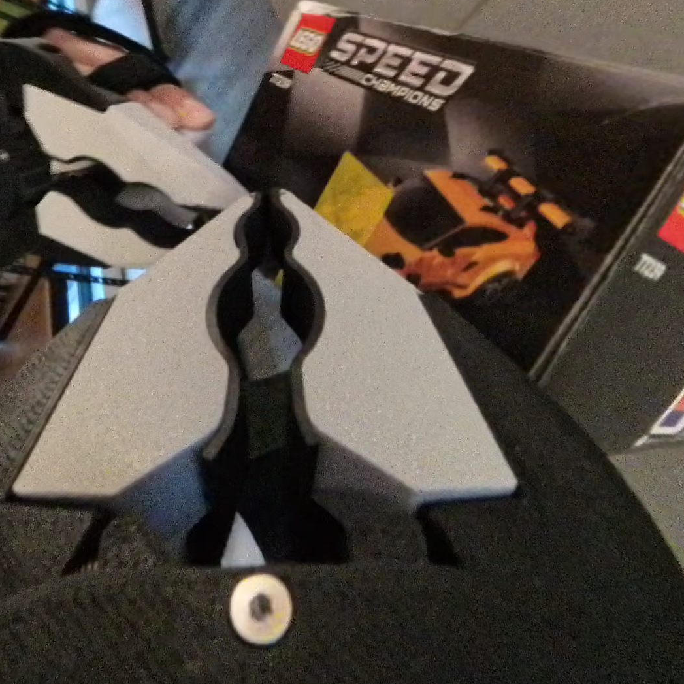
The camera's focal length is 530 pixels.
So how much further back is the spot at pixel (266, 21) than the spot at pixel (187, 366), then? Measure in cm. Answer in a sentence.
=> From the viewpoint, the spot at pixel (266, 21) is farther than the spot at pixel (187, 366) by approximately 178.2 centimeters.
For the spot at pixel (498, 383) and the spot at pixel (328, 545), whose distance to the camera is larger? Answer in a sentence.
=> As for the spot at pixel (498, 383) and the spot at pixel (328, 545), the farther away is the spot at pixel (328, 545).
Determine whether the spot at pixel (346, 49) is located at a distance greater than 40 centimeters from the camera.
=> Nope
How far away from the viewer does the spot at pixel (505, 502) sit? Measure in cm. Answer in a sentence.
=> The spot at pixel (505, 502) appears at a camera distance of 7.2 centimeters.
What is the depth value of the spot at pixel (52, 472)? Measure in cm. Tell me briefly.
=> The spot at pixel (52, 472) sits 6.6 centimeters from the camera.
